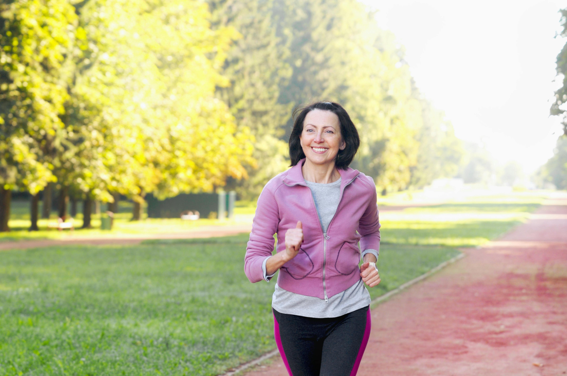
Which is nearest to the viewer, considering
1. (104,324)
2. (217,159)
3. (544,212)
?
(104,324)

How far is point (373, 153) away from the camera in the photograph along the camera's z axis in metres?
57.8

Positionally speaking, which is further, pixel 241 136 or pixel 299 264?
pixel 241 136

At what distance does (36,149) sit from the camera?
70.0 ft

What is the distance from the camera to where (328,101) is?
348cm

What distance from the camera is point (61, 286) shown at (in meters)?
11.5

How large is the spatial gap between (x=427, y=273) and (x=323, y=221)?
1110cm

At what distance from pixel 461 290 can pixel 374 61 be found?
48.6 meters

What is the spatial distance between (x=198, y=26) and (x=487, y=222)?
17.3m

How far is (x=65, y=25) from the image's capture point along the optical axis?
20516 mm

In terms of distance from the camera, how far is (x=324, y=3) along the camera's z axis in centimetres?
5650

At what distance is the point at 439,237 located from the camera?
74.5ft

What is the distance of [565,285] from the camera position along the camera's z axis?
12.1 m

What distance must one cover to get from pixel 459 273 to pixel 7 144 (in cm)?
1394

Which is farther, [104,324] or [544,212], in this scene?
[544,212]

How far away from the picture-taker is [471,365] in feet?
21.8

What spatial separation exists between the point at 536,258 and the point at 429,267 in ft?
12.8

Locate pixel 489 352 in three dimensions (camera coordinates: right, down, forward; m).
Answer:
(2.26, 1.80, 7.20)

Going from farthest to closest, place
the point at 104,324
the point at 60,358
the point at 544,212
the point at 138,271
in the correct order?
the point at 544,212, the point at 138,271, the point at 104,324, the point at 60,358

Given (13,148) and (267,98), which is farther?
(267,98)

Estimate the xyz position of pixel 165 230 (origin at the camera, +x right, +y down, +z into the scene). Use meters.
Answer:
(-4.94, 1.78, 27.61)

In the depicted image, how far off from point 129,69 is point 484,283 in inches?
623

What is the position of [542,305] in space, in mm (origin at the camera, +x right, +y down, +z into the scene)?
(3969, 1800, 10062)
